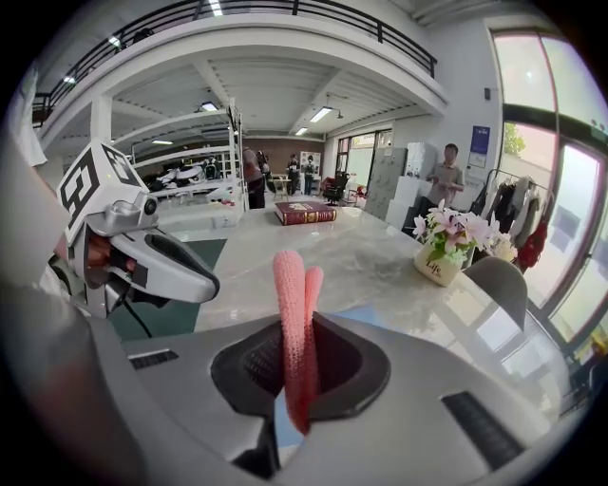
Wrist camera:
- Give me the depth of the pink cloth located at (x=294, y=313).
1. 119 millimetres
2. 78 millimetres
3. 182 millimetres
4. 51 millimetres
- 2
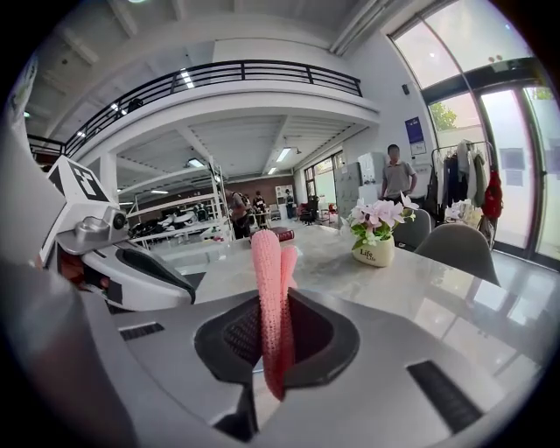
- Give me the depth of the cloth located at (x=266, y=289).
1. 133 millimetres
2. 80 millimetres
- 2
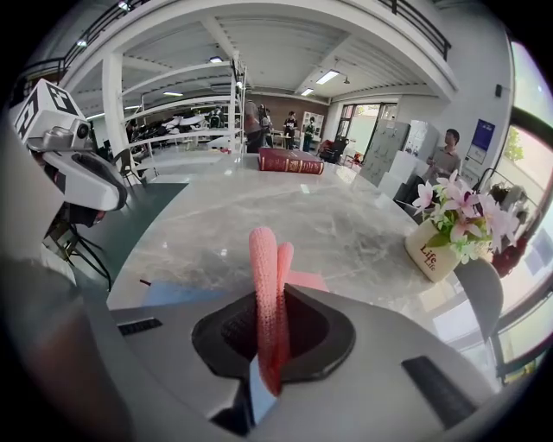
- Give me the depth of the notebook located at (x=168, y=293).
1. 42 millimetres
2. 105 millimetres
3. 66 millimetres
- 2
